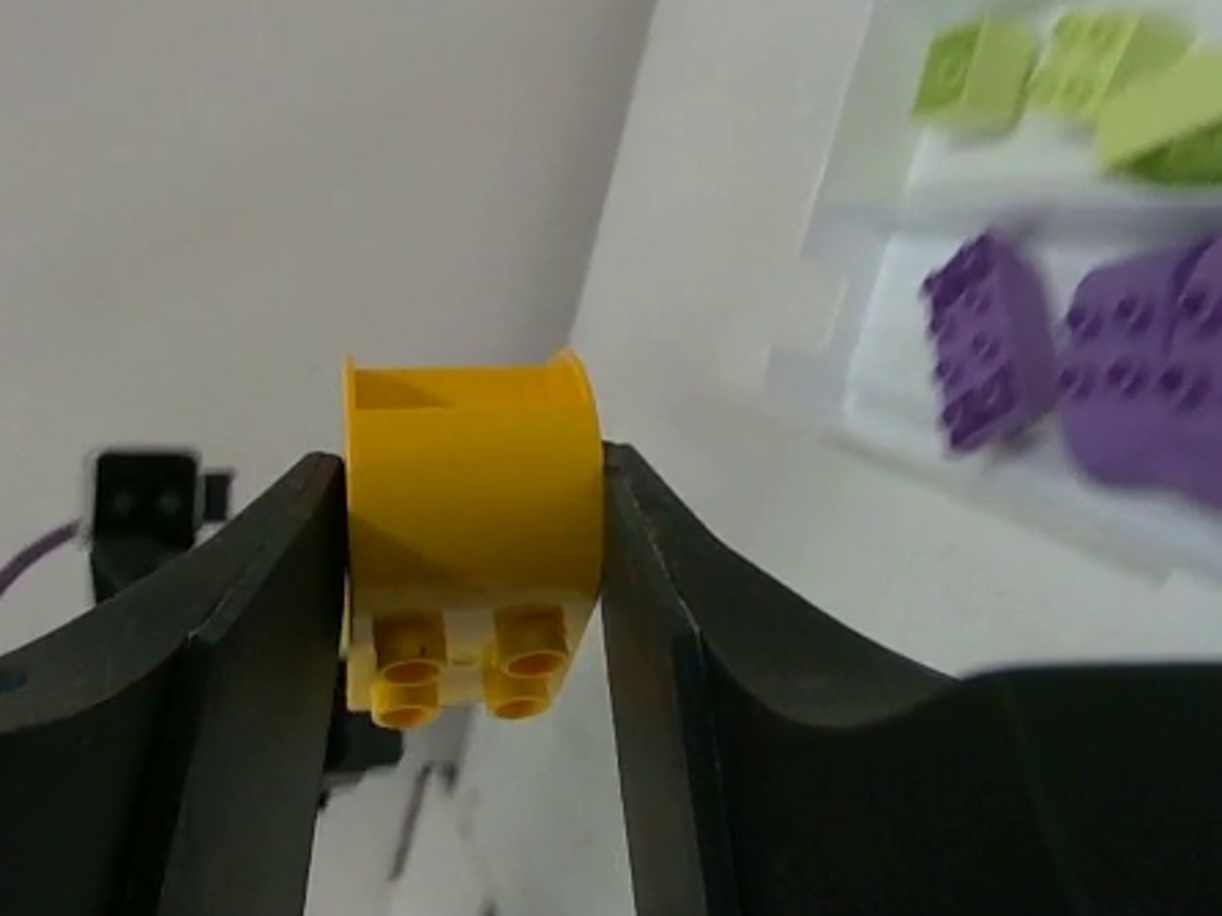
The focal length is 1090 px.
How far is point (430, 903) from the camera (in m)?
0.748
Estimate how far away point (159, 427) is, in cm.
78.0
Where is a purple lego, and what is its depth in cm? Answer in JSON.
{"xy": [985, 296], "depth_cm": 31.4}
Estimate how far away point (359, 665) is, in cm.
13.9
